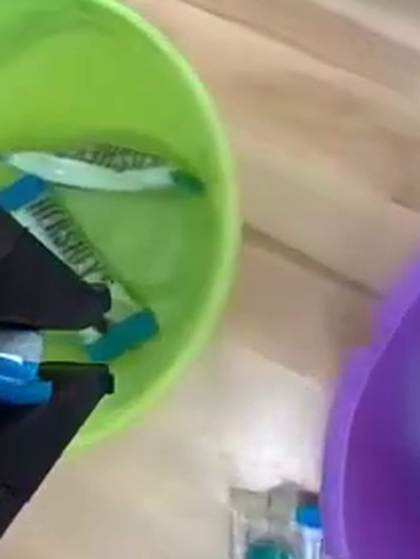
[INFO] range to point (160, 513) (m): 0.305
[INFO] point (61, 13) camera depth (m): 0.204
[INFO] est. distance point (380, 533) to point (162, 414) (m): 0.130
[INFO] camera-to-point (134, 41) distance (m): 0.198
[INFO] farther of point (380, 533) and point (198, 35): point (198, 35)
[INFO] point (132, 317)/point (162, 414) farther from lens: point (162, 414)
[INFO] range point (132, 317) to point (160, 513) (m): 0.103
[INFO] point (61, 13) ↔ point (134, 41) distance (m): 0.027
